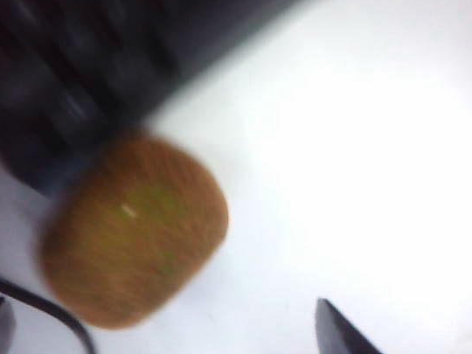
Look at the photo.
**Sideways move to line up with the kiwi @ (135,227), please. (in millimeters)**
My estimate is 11 millimeters to the left.

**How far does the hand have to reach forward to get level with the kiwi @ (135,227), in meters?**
Something like 0.032 meters.

